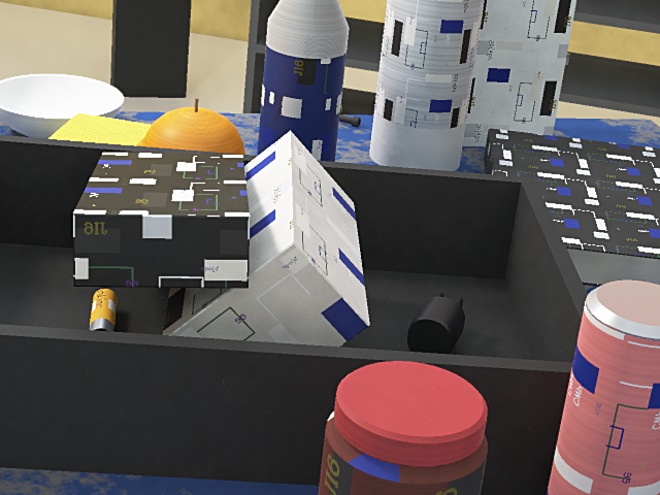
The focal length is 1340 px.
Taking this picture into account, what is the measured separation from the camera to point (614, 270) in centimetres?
91.9

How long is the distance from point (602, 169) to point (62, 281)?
448 millimetres

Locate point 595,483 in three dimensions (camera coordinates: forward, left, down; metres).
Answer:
(0.610, -0.122, 0.108)

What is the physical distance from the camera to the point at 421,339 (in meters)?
0.79

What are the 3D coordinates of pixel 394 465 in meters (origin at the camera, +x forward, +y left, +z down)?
(0.552, -0.027, 0.090)

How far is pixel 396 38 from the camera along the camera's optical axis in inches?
41.23

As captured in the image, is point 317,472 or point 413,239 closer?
point 317,472

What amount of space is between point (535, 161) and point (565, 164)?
0.02m

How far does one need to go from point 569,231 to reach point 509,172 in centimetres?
10.9

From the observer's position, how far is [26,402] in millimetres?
650

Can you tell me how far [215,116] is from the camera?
0.96 meters

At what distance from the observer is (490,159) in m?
1.07

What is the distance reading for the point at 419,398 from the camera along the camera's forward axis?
57.2cm

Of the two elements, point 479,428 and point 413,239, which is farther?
point 413,239

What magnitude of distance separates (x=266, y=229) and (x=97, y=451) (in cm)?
14.7

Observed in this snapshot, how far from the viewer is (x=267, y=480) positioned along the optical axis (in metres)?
0.67

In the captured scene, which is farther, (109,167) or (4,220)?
(4,220)
